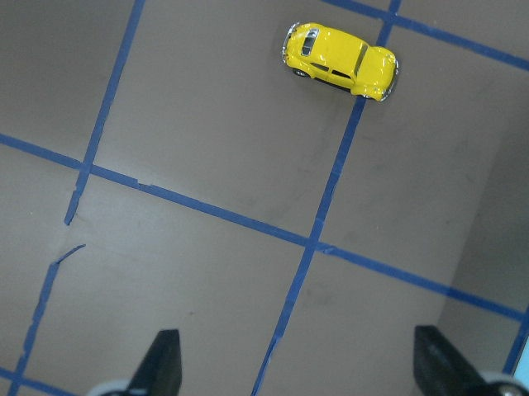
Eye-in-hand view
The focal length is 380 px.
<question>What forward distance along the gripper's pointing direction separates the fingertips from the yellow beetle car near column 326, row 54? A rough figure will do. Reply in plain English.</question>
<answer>The yellow beetle car near column 326, row 54 lies ahead of the gripper tips, along the gripper axis, by 21 cm.</answer>
